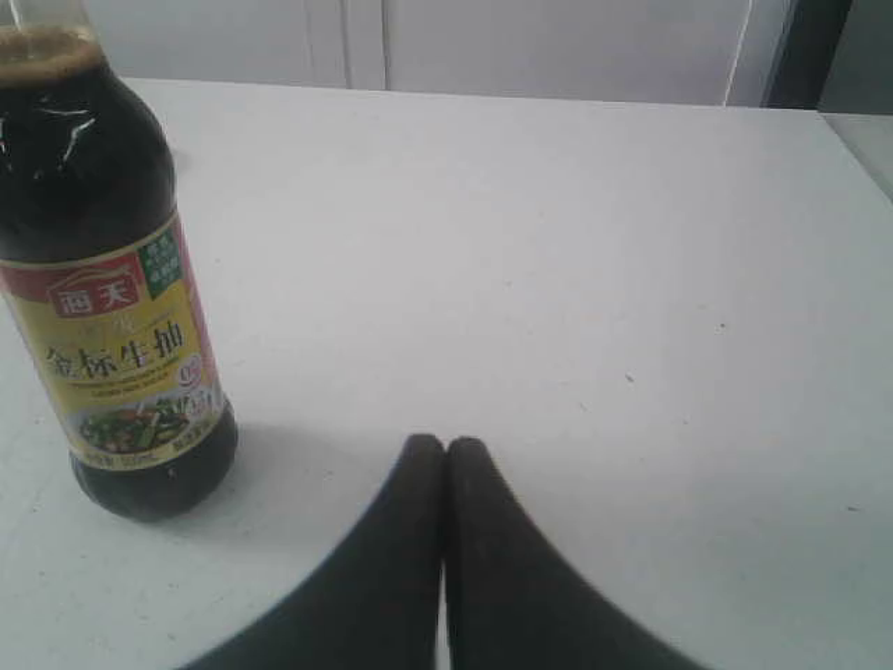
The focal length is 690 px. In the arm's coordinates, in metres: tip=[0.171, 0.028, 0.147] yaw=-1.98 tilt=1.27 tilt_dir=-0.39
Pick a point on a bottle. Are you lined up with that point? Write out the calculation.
Bottle: pixel (120, 292)
Spot straight below the gripper: below the picture
Offset right in the picture: about -0.104 m
Offset up in the picture: about 0.105 m
Picture right, in the arm's axes = (cos(yaw), sin(yaw)) = (cos(-1.98), sin(-1.98)) = (-0.398, -0.917)
Picture up, in the arm's axes = (-sin(yaw), cos(yaw)) = (0.917, -0.398)
Move = offset right * picture right + offset up * picture up = -0.104 * (-0.398, -0.917) + 0.105 * (0.917, -0.398) = (0.138, 0.054) m
New position = tip + move = (0.171, 0.028) + (0.138, 0.054) = (0.309, 0.082) m
Length of the move = sqrt(0.138^2 + 0.054^2) = 0.148 m
Lined up (within 0.02 m)? 0.148 >= 0.02, so no
